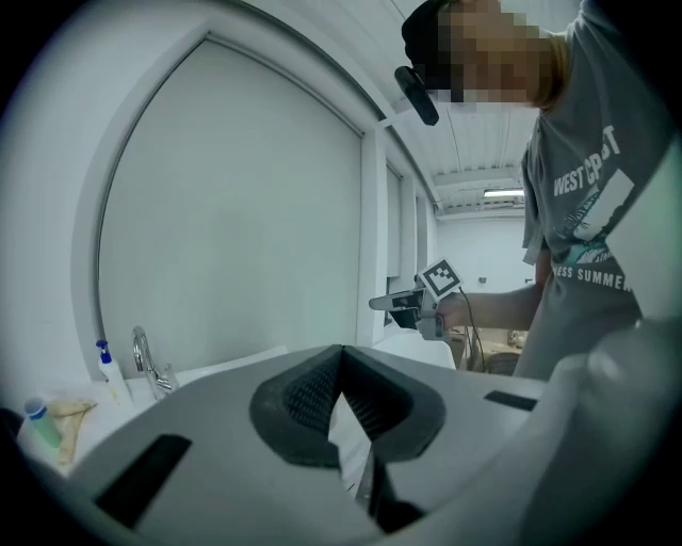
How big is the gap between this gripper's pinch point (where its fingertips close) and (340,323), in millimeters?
1122

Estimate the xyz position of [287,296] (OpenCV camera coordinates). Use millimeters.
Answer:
(-288, 137, 829)

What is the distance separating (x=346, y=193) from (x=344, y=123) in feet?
2.261

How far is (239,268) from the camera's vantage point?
631mm

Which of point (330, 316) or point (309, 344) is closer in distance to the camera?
point (309, 344)

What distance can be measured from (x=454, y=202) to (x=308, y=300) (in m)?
4.134

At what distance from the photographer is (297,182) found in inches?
33.02

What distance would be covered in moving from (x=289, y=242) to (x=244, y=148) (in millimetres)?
522

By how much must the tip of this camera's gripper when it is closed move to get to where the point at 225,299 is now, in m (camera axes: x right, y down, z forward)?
(-0.493, 0.063, 0.476)

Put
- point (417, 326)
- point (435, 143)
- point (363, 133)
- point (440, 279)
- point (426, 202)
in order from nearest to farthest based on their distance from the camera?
point (440, 279) < point (417, 326) < point (363, 133) < point (435, 143) < point (426, 202)

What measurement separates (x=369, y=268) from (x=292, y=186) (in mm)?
819

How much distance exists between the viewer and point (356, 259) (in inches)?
51.51

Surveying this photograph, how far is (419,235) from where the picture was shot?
2.659m

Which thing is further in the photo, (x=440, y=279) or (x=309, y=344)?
(x=309, y=344)

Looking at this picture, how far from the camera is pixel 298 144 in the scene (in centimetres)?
80.9

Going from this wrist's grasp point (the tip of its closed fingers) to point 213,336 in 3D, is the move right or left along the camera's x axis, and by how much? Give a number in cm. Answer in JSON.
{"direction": "left", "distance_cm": 53.8}

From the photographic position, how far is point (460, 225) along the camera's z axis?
335.1cm

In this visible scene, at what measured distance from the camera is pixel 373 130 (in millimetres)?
1229

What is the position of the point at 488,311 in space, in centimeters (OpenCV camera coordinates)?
(27.7, 7.6, 23.6)

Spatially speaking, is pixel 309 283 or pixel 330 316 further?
pixel 330 316

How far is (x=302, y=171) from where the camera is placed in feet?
2.801

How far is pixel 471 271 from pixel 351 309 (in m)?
3.588

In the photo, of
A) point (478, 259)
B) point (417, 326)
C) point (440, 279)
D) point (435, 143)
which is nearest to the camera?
point (440, 279)

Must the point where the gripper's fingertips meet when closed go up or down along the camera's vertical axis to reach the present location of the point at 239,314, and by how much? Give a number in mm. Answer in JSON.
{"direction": "down", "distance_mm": 136}

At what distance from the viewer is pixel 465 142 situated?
4.715ft

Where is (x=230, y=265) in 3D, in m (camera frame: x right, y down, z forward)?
(-0.466, -0.027, 0.602)

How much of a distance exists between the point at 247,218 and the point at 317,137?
0.776 metres
